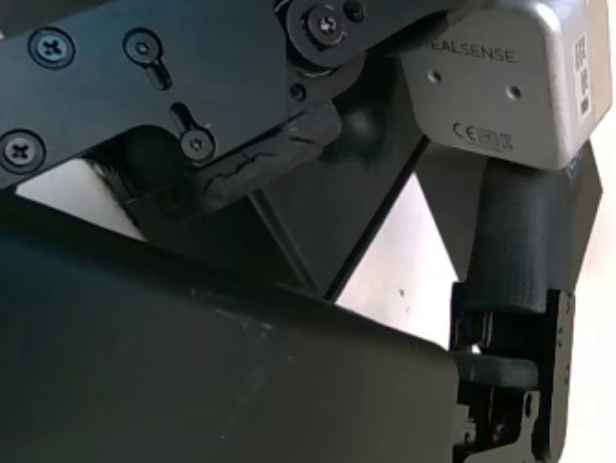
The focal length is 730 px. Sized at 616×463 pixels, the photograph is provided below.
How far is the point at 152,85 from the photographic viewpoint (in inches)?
3.12

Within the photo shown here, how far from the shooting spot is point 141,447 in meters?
0.065

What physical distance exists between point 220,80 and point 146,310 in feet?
0.101

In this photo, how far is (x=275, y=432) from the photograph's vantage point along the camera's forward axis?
7.5 centimetres

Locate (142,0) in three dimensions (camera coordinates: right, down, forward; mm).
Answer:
(-17, -24, 77)

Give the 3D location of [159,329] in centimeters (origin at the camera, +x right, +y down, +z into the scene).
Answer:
(-1.2, 0.8, 6.5)

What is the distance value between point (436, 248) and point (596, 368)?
26.1cm

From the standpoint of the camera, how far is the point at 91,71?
0.075 meters

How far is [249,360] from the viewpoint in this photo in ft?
0.235

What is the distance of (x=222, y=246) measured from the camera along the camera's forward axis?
0.528 feet

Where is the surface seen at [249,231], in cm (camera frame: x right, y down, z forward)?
(-1.2, 0.0, 15.7)

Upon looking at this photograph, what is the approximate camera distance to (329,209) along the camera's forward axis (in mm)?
171

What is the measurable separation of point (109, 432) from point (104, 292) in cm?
1.1

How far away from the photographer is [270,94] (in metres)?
0.087

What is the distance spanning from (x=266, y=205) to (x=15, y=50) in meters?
0.085

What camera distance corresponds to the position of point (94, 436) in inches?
2.43
